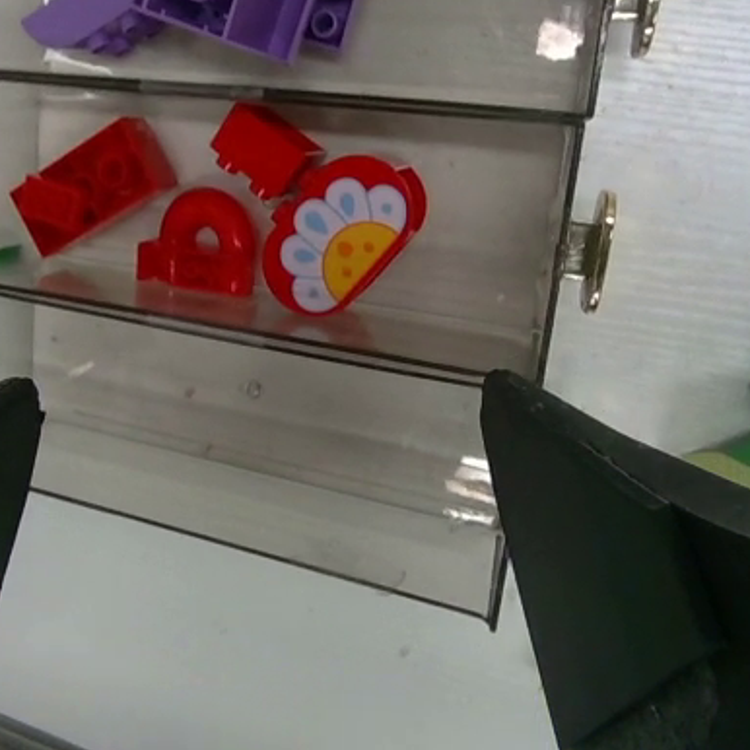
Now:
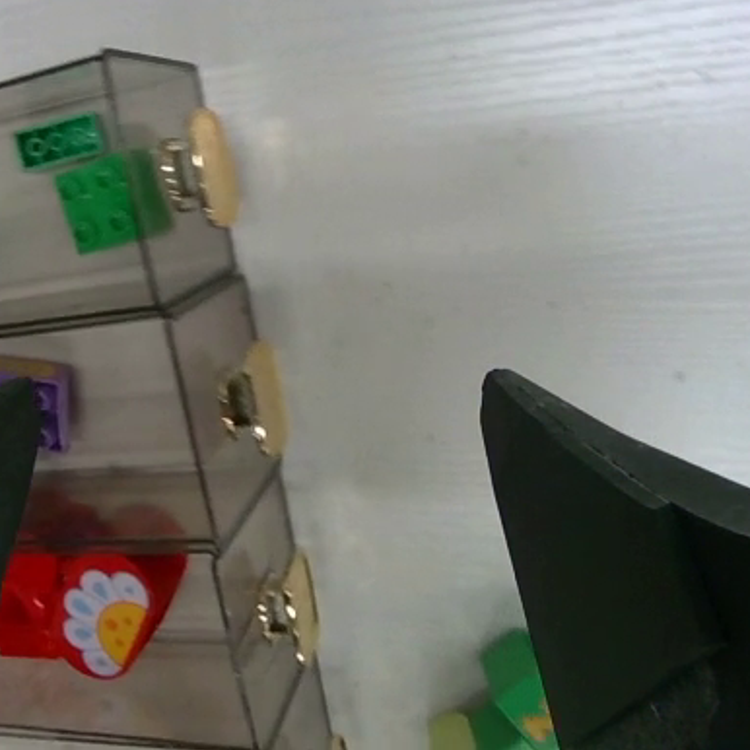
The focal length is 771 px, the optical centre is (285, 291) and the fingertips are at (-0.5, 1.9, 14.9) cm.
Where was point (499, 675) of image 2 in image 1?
out of view
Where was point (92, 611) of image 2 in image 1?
[327, 229]
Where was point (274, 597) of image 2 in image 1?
[578, 243]
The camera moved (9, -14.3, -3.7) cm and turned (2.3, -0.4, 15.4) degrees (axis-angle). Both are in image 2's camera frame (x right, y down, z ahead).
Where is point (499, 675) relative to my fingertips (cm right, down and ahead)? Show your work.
Match in image 1: out of view, so can't triangulate
Depth by eye ≈ 27.9 cm
Right of the camera ≈ 7.8 cm
Down from the camera ≈ 14.1 cm
Offset = (right, down, depth) - fingertips = (7.8, 14.1, 27.9) - (-0.5, 1.9, 14.9) = (8.3, 12.2, 13.0) cm
Between the fingers? no
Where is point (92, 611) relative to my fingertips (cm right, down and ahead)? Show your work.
Match in image 1: (327, 229)
Lens distortion: small
With the camera's turn undone = (327, 229) rotated by (-2.3, 0.4, -15.4) degrees = (318, 250)
Disparity in y = 250 - 611 = -361 px
Pixels from centre = 250 - 291 = -41 px
Depth = (focal length × move down - pixels from centre × move ahead) / disparity = (771 × (-14.3) - (-41) × (-3.7)) / (-361) = (-11025.3 - 151.7) / (-361) = -11177 / (-361) = 31.0 cm
Right of the camera = (x - centre x) × depth / focal length = (92 - 285) × 31.0 / 771 = -7.8 cm
Down from the camera = (y - centre y) × depth / focal length = (611 - 291) × 31.0 / 771 = 12.9 cm
Offset = (right, down, depth) - fingertips = (-7.8, 12.9, 31.0) - (-0.5, 1.9, 14.9) = (-7.3, 11.0, 16.1) cm
Between the fingers? no
